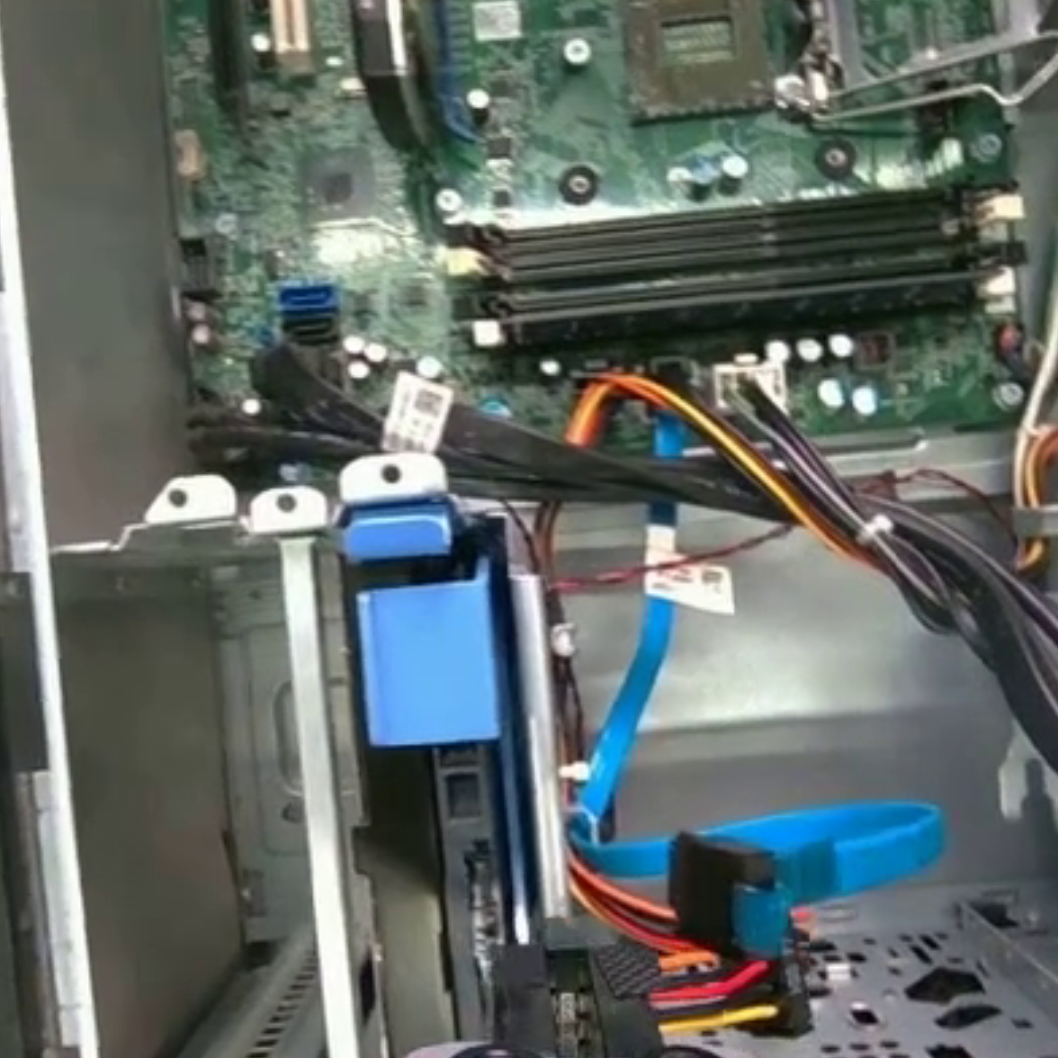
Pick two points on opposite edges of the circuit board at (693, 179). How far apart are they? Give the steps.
Actual size ≈ 24.3 cm
Opposite edges: (176, 179), (1008, 179)
Size in pixels = 1008 − 176 = 832 px
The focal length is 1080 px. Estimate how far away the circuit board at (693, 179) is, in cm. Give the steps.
Depth = focal length × actual size / size in pixels = 1080 × 24.3 / 832 = 31.5 cm
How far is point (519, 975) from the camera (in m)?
0.15
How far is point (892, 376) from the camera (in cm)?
31.0
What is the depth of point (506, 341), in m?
0.30
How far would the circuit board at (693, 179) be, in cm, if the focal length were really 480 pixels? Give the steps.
Depth = focal length × actual size / size in pixels = 480 × 24.3 / 832 = 14.0 cm
